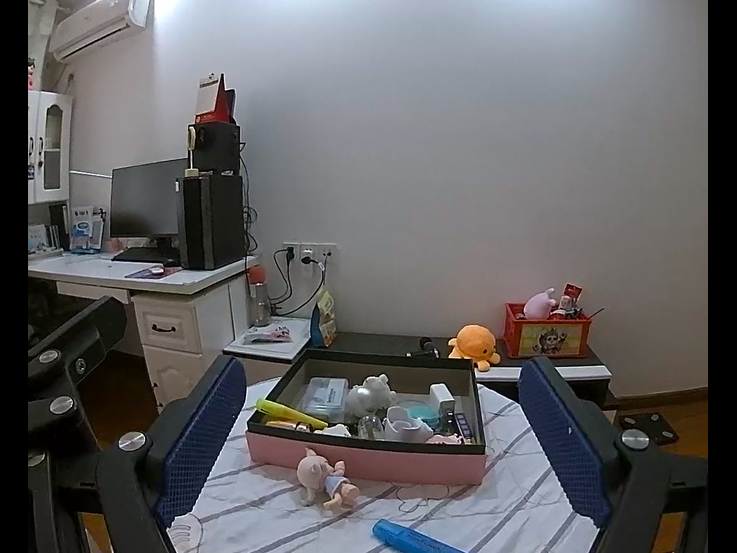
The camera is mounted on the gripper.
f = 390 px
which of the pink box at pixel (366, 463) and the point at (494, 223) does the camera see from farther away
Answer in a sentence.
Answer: Of the pink box at pixel (366, 463) and the point at (494, 223), the more remote from the camera is the point at (494, 223).
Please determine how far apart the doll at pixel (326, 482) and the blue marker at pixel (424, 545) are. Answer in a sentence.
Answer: The distance of the doll at pixel (326, 482) from the blue marker at pixel (424, 545) is about 12.6 centimetres.
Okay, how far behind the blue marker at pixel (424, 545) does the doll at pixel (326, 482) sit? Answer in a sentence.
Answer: The additional distance from the camera to the doll at pixel (326, 482), beyond the blue marker at pixel (424, 545), is 7.7 centimetres.
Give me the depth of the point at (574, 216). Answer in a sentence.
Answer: Looking through the camera, the point at (574, 216) is about 145.7 centimetres away.
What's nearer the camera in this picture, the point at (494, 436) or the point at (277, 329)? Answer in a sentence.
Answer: The nearer to the camera, of the point at (494, 436) and the point at (277, 329), is the point at (494, 436).
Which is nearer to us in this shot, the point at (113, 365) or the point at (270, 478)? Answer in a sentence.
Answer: Comparing the point at (113, 365) and the point at (270, 478), the smaller distance from the camera belongs to the point at (270, 478).
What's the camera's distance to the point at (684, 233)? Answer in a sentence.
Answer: The camera sees the point at (684, 233) at a depth of 136.3 centimetres.
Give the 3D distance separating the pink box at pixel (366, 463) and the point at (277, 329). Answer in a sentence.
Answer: The segment joining the pink box at pixel (366, 463) and the point at (277, 329) has a length of 119.6 centimetres.
